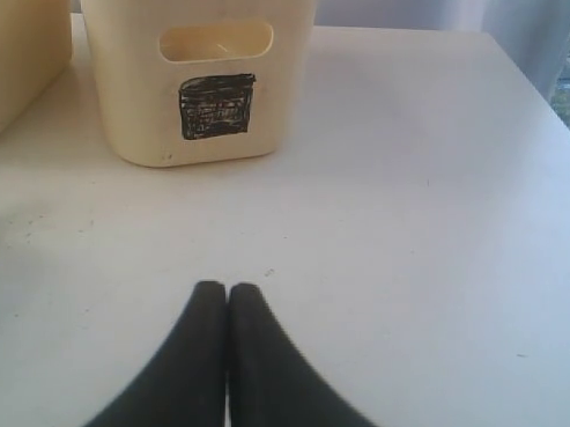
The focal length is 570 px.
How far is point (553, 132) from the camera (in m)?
0.46
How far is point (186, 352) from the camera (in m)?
0.09
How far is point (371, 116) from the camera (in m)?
0.49
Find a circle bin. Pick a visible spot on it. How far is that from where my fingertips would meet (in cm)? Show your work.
Where the fingertips would meet: pixel (221, 319), depth ≈ 12.0 cm
Circle bin: pixel (198, 1), depth ≈ 34.8 cm
Ahead = object depth - fingertip depth = 34.8 - 12.0 = 22.8 cm
Right of the fingertips ≈ -1.5 cm
Down from the fingertips ≈ -13.3 cm
Total distance = sqrt(ahead^2 + right^2 + down^2) = sqrt(22.8^2 + (-1.5)^2 + (-13.3)^2) = 26.4 cm
